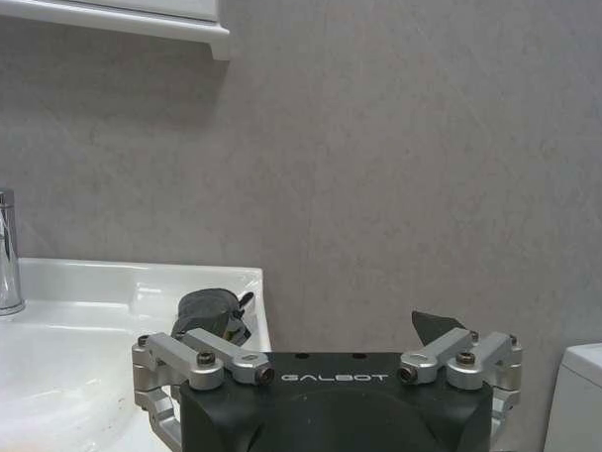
the surface at (420, 199) distance from viewpoint ... 0.766 meters
the surface at (27, 448) camera distance ... 0.487 meters
the surface at (176, 230) depth from viewpoint ... 0.698 meters
shallower of the surface at (582, 164) and the surface at (247, 112) ... the surface at (247, 112)
